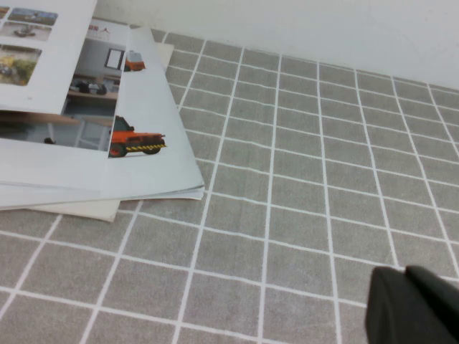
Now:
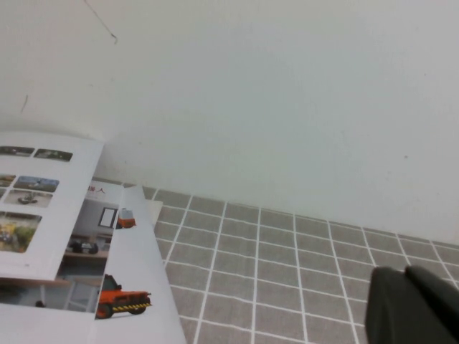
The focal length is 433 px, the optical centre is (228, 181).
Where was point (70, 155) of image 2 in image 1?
out of view
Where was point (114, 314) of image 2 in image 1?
[128, 154]
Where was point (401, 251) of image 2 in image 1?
[431, 101]
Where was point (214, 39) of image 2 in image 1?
out of view
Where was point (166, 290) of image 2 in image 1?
[181, 133]
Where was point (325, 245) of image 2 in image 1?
[350, 94]
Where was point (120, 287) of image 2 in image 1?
[132, 128]
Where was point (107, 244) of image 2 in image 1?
[116, 85]
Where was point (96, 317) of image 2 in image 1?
[109, 156]
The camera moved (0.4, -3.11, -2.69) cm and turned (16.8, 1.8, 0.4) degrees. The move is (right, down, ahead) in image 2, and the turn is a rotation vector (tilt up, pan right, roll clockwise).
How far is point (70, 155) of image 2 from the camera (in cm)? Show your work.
Match in image 1: out of view, so can't triangulate
Depth by eye ~ 52.1 cm
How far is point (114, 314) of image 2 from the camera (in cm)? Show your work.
Match in image 1: (128, 154)
Lens distortion: small
Corrected for the turn = (128, 154) rotated by (-16.8, -1.8, -0.4) degrees = (111, 284)
Parallax in y = 284 - 314 = -30 px
Pixels from centre = 284 - 181 = 103 px
Depth = (focal length * move down - pixels from centre * move ahead) / parallax = (433 * (-3.11) - 103 * (-2.69)) / (-30) = (-1346.63 - (-277.07)) / (-30) = -1069.56 / (-30) = 35.7 cm
